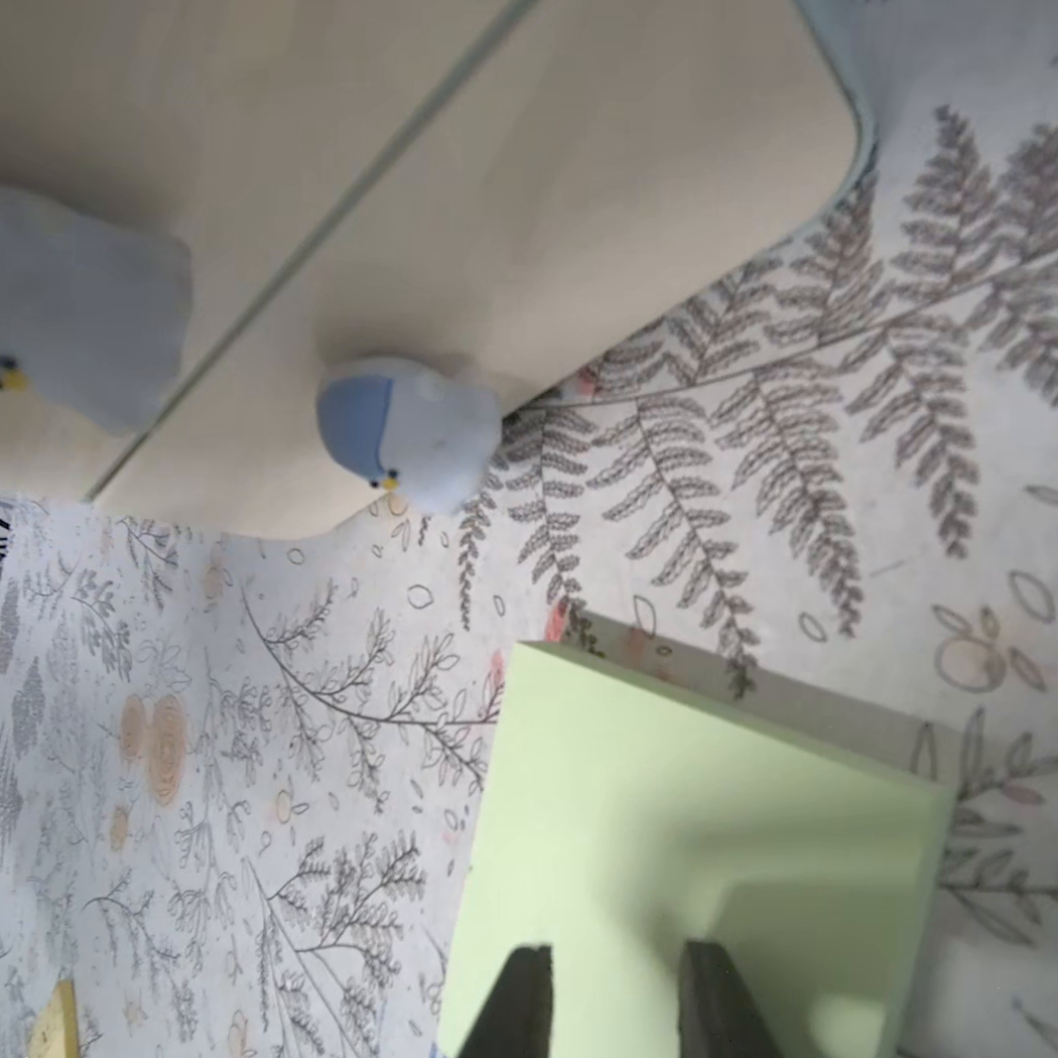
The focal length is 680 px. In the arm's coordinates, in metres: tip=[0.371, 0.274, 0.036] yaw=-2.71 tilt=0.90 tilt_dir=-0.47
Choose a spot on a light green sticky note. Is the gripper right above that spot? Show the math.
Light green sticky note: pixel (667, 824)
Going straight down, the gripper lands at: (672, 959)
Error right in the image ≈ 0.000 m
Error up in the image ≈ 0.019 m
Image right, in the arm's axes = (cos(yaw), sin(yaw)) = (cos(-2.71), sin(-2.71)) = (-0.908, -0.418)
Image up, in the arm's axes = (-sin(yaw), cos(yaw)) = (0.418, -0.908)
Move = error right × image right + error up × image up = 0.000 × (-0.908, -0.418) + 0.019 × (0.418, -0.908) = (0.008, -0.017) m
New position = tip + move = (0.371, 0.274) + (0.008, -0.017) = (0.379, 0.257) m
Length of the move = √(0.008² + (-0.017)²) = 0.019 m
Lined up (within 0.02 m)? 0.019 < 0.02, so yes
